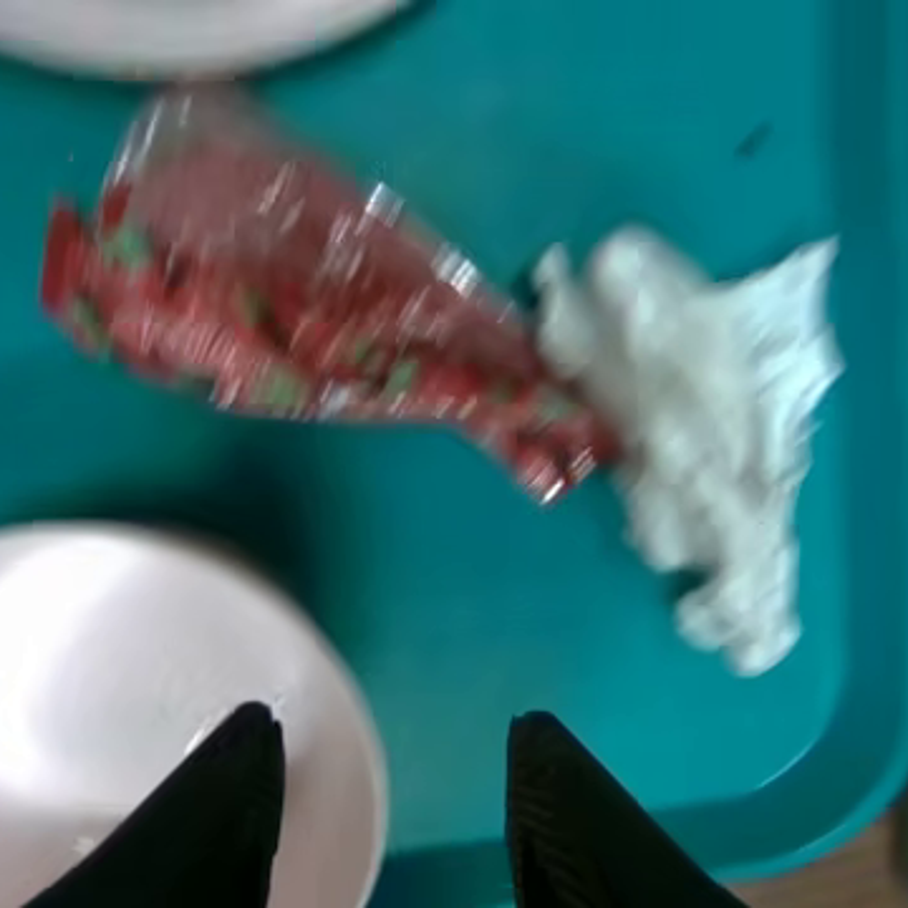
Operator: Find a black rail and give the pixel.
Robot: This image doesn't seem to have a black rail in it.
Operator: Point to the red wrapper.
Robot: column 308, row 319
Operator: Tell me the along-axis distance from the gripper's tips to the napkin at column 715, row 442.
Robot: 2.8 inches
